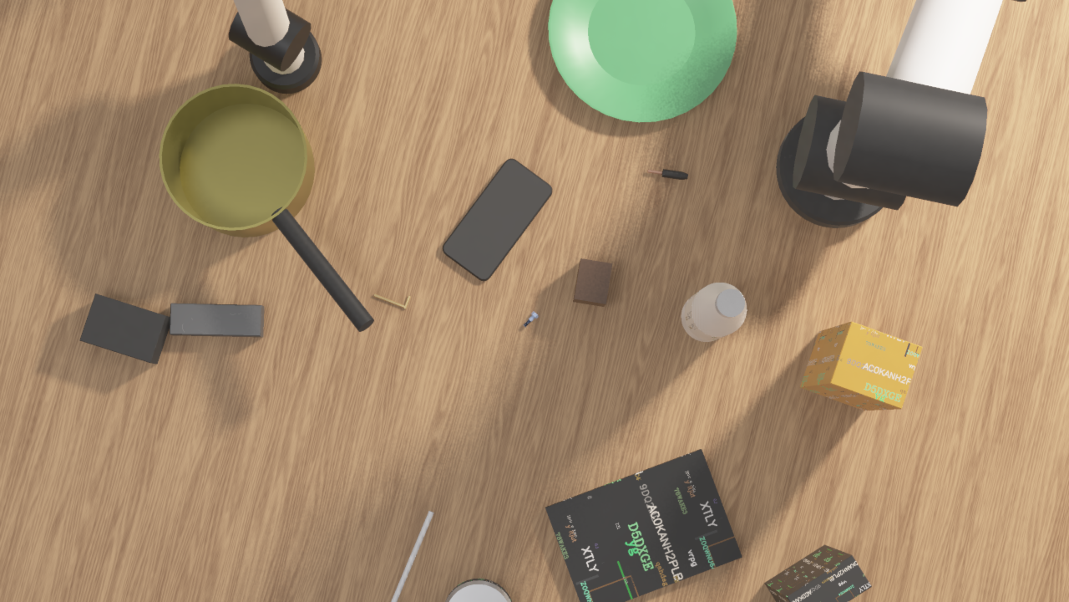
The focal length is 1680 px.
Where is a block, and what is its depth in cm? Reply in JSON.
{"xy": [216, 320], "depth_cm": 198.8}
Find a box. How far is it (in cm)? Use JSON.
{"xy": [820, 579], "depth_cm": 183.4}
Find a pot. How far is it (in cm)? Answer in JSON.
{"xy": [248, 175], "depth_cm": 202.1}
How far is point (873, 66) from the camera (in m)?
2.044
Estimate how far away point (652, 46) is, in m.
2.039
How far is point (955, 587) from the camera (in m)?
1.999
